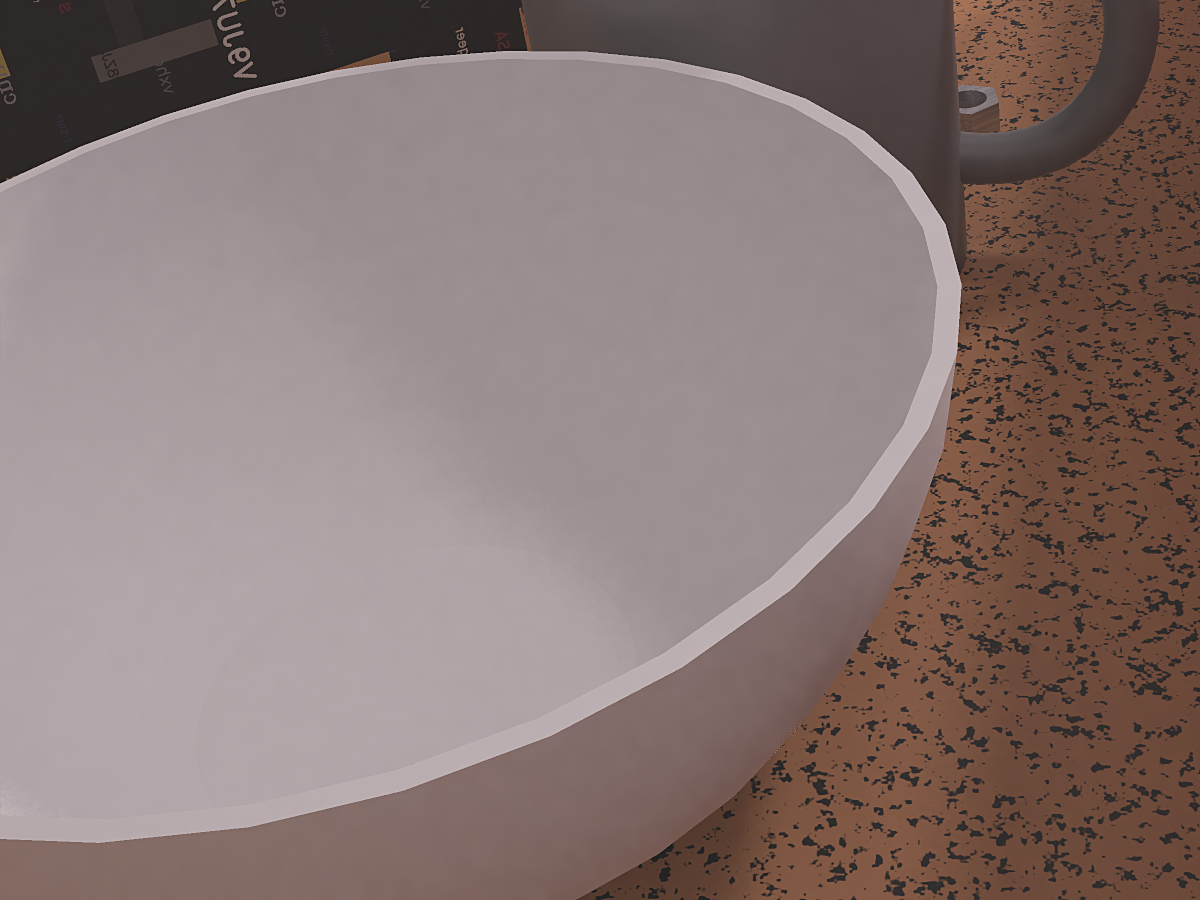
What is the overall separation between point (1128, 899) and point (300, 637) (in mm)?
137

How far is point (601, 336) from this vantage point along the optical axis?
0.32m

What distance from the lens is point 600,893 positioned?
25.4 centimetres

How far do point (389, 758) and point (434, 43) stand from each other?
226 mm

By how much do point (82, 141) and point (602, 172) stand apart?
168 millimetres

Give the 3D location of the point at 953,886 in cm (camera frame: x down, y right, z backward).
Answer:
(5.8, 4.7, -24.4)

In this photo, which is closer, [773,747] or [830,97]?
[773,747]

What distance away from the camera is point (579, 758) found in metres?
0.18

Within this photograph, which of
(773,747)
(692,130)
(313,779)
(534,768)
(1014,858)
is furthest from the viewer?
(692,130)

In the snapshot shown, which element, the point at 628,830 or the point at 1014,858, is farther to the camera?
the point at 1014,858

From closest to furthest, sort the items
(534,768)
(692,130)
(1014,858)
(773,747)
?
(534,768)
(773,747)
(1014,858)
(692,130)

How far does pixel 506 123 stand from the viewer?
1.036 ft

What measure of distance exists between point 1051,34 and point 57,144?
0.774ft

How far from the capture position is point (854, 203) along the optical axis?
0.27 m

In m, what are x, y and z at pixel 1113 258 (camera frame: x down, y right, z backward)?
(-0.037, 0.100, -0.358)

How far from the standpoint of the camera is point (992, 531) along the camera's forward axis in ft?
0.98

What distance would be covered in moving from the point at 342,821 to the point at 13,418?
0.494 ft

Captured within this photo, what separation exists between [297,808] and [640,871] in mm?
88

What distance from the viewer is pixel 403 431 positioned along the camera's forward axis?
0.33m

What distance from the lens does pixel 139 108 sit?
1.401ft

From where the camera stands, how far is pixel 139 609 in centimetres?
30.4

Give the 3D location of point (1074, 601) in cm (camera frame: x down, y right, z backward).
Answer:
(2.3, 7.3, -28.4)
